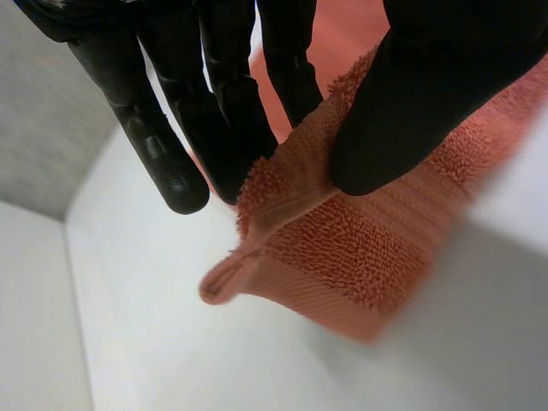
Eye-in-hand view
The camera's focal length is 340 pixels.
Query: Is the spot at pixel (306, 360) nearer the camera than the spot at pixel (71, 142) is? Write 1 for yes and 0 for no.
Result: 1
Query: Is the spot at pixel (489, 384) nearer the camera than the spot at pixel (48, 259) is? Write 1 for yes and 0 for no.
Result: 1
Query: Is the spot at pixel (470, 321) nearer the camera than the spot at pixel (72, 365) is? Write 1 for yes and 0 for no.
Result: 1
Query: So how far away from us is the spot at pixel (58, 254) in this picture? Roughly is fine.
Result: About 21 inches
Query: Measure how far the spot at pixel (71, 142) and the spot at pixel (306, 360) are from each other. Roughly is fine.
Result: About 25 inches
